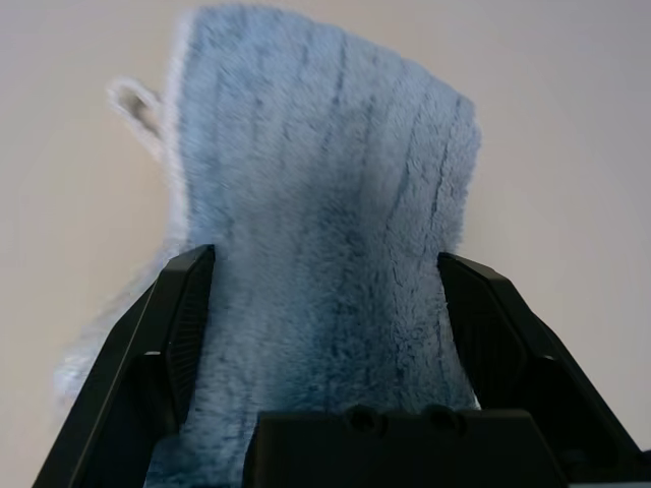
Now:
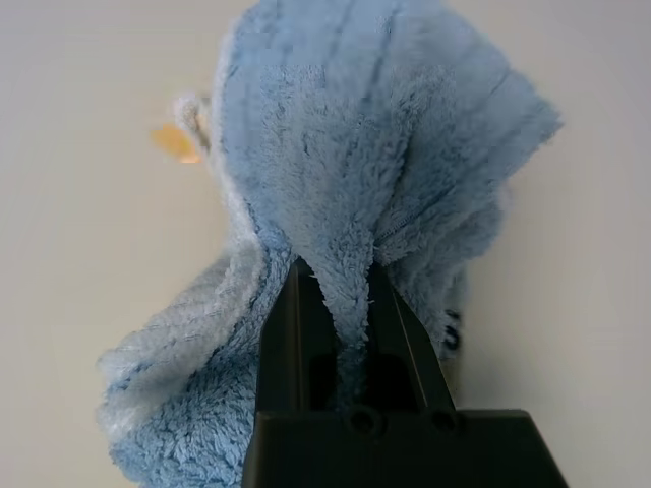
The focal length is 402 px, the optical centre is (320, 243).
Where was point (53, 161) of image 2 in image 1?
out of view
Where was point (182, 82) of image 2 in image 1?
out of view
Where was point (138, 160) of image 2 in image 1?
out of view
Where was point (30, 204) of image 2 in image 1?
out of view
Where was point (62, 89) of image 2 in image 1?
out of view
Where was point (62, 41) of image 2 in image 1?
out of view
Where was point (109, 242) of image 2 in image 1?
out of view
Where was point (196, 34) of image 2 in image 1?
out of view
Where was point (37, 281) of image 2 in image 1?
out of view
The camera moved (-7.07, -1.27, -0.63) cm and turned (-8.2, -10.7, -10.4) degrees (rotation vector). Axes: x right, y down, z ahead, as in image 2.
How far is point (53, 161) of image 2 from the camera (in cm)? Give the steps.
In image 1: out of view, so can't triangulate
Depth ≈ 19.1 cm
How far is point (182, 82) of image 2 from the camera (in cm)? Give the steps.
In image 1: out of view, so can't triangulate
Depth ≈ 19.5 cm
